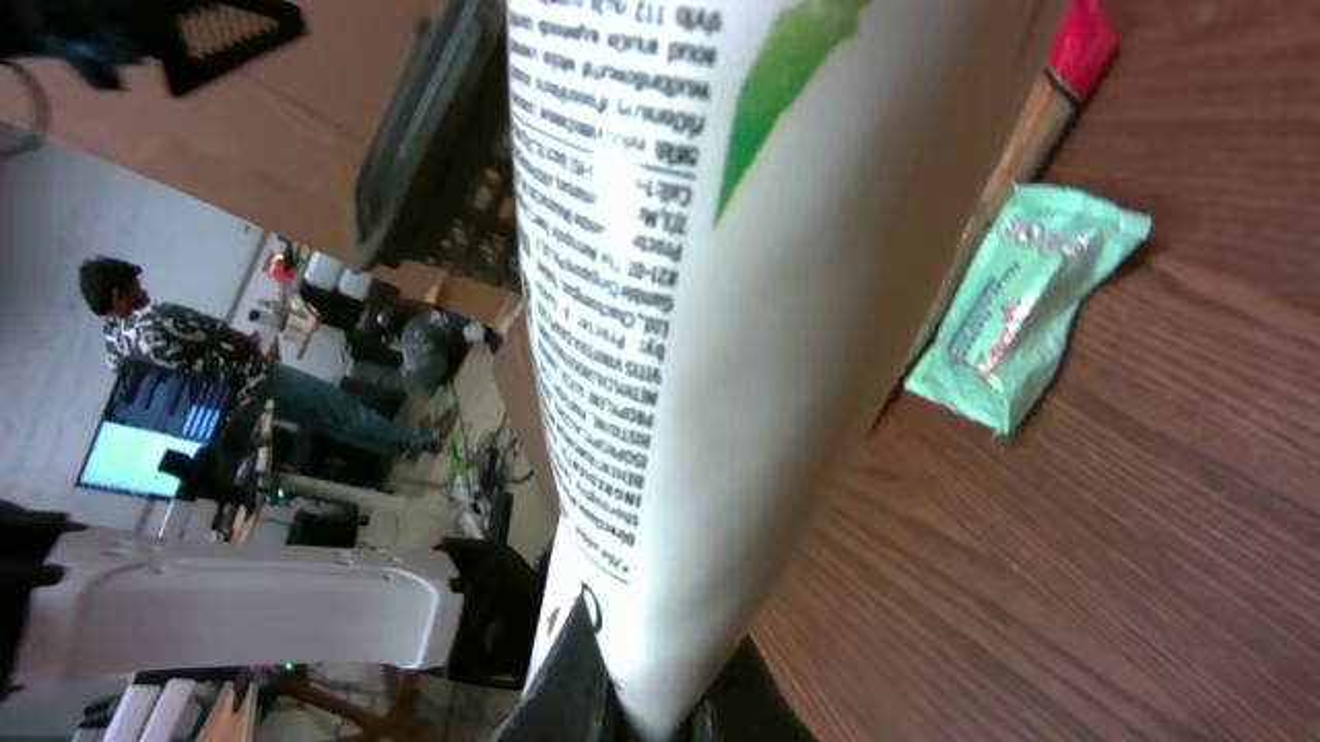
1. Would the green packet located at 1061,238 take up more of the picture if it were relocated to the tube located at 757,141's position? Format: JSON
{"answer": "yes"}
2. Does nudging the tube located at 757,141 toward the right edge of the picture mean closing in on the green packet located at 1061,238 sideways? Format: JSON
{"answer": "yes"}
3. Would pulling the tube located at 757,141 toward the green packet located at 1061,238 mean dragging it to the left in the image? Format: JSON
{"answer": "no"}
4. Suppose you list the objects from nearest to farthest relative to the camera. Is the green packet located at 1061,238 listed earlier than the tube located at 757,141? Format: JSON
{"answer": "no"}
